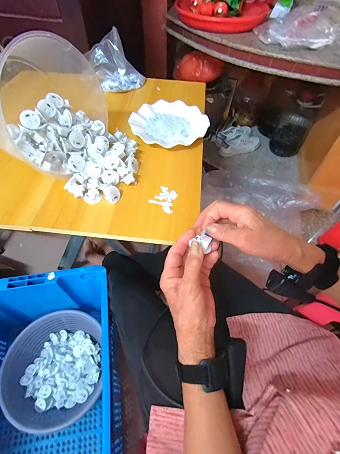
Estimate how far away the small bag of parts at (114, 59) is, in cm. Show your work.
Edge pixels: (105, 35), (137, 89)
True size ≈ 18.3 cm
Size in pixels = √((137 − 105)² + (89 − 35)²) = 63 px
Focal length ≈ 240 px
Depth = focal length × true size ÷ size in pixels = 240 × 18.3 ÷ 63 = 69.7 cm
